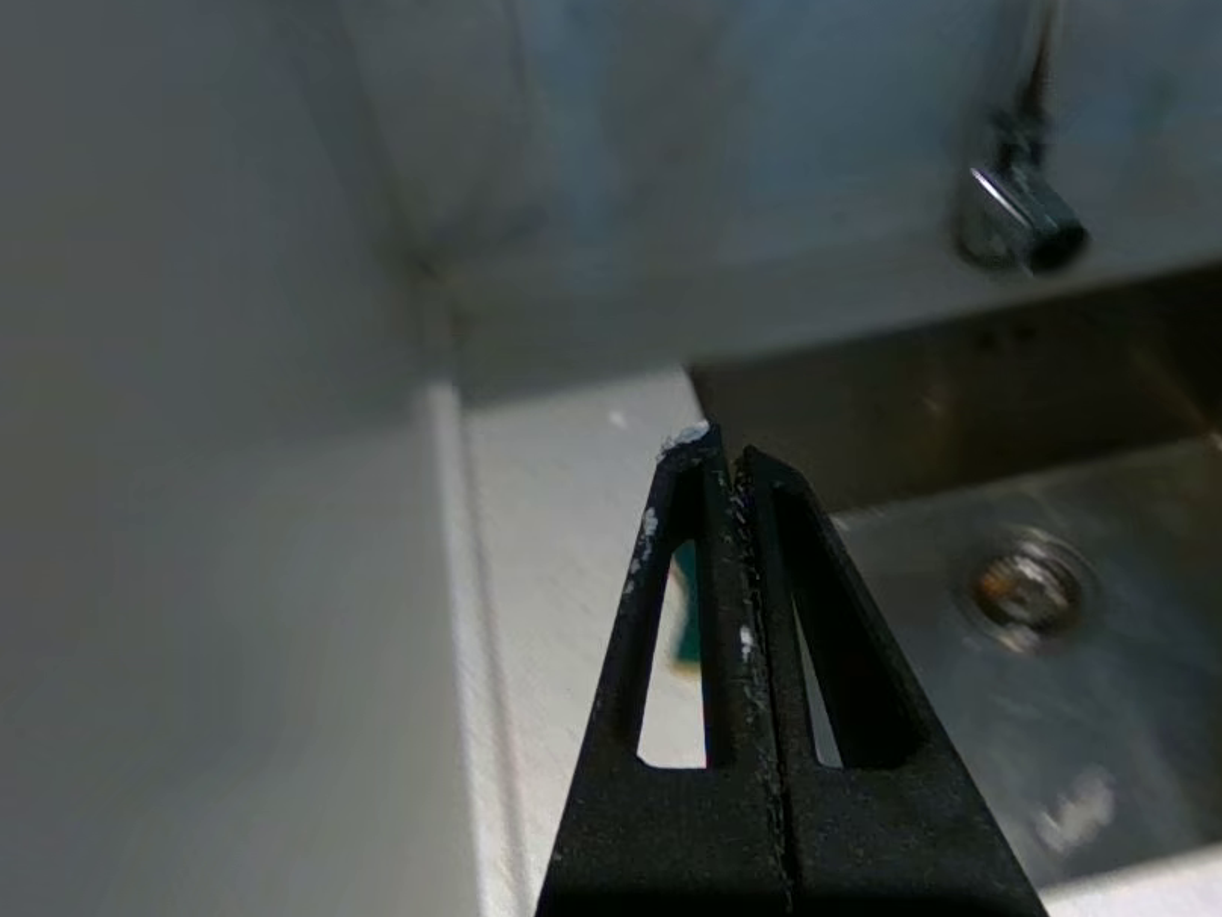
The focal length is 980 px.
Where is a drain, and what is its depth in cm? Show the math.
Position in the image: (1026, 583)
Edge pixels: (993, 553), (1069, 629)
Apparent size = √((1069 - 993)² + (629 - 553)²) = 107 px
Actual size ≈ 8.8 cm
Depth = focal length · actual size / apparent size = 980 · 8.8 / 107 = 80.6 cm
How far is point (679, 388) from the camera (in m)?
0.664
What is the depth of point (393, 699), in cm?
37.2
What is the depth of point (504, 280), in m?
0.714
